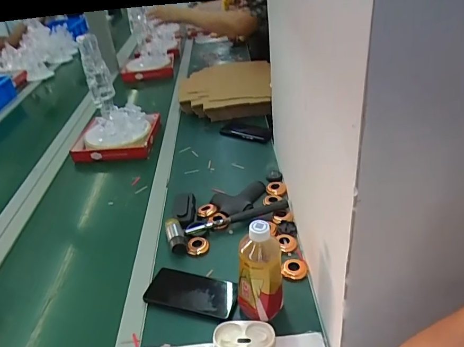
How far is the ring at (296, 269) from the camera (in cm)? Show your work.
Edges: (281, 269), (307, 269)
True size ≈ 4.9 cm
Size in pixels = 307 - 281 = 26 px
Focal length ≈ 380 px
Depth = focal length × true size / size in pixels = 380 × 4.9 / 26 = 71.6 cm
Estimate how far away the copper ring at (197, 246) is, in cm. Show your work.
Edges: (187, 246), (209, 246)
True size ≈ 4.6 cm
Size in pixels = 209 - 187 = 22 px
Depth = focal length × true size / size in pixels = 380 × 4.6 / 22 = 79.5 cm
